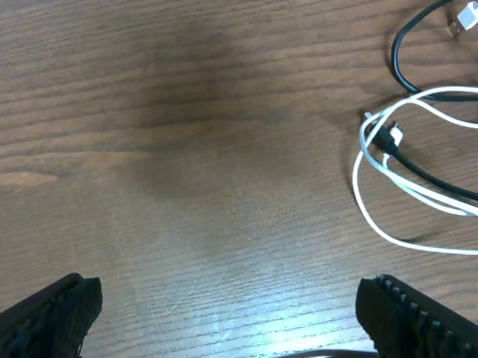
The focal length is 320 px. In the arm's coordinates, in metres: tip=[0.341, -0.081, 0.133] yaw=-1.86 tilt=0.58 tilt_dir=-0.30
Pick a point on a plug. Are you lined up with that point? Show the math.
Plug: pixel (472, 14)
Spot straight below the gripper: (227, 248)
Gap right in the picture ≈ 0.181 m
Gap up in the picture ≈ 0.176 m
Picture right, in the arm's axes = (cos(yaw), sin(yaw)) = (cos(-1.86), sin(-1.86)) = (-0.285, -0.958)
Picture up, in the arm's axes = (-sin(yaw), cos(yaw)) = (0.958, -0.285)
Move = gap right × picture right + gap up × picture up = 0.181 × (-0.285, -0.958) + 0.176 × (0.958, -0.285) = (0.117, -0.224) m
Target = tip + move = (0.341, -0.081) + (0.117, -0.224) = (0.458, -0.305) m
Length of the move = √(0.117² + (-0.224)²) = 0.253 m
Lined up (within 0.02 m)? 0.253 ≥ 0.02, so no
